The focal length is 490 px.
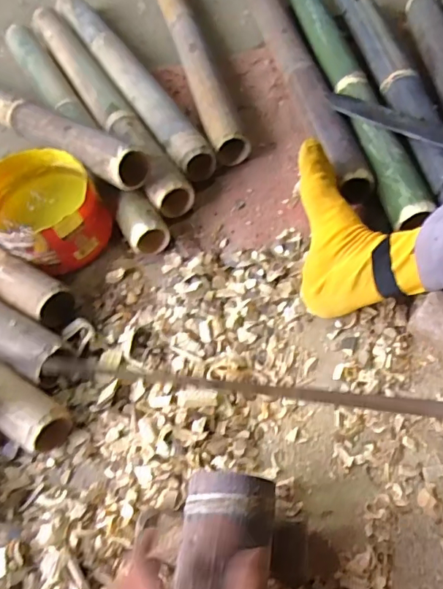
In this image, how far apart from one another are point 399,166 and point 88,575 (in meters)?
0.568

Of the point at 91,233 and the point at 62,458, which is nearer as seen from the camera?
the point at 62,458

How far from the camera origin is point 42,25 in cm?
98.9

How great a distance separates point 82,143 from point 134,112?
14.8 centimetres

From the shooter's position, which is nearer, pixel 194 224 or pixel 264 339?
pixel 264 339

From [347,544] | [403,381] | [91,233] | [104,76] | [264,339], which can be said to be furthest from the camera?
[104,76]

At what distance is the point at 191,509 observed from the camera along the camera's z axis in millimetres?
422

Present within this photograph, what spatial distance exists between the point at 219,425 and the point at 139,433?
0.086 meters

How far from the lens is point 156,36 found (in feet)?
3.264

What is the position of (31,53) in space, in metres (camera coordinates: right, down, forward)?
(-0.330, -0.427, 0.909)

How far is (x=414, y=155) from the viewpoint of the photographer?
0.619 m

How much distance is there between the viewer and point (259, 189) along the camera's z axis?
71.7cm

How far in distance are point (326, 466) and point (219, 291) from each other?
250mm

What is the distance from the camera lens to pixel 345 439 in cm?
51.6

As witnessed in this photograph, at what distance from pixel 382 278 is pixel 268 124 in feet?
1.221

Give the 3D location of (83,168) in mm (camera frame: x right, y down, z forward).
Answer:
(-186, -174, 700)

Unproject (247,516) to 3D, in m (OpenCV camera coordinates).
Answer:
(0.023, 0.180, 0.402)

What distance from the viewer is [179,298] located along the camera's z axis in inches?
25.28

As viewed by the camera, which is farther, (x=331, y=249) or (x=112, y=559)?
(x=331, y=249)

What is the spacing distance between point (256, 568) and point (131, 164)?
1.605 feet

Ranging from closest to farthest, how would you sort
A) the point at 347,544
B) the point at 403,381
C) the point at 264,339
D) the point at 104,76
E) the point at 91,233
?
the point at 347,544 → the point at 403,381 → the point at 264,339 → the point at 91,233 → the point at 104,76

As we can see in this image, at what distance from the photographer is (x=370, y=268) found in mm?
528

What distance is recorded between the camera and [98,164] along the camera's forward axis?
25.82 inches
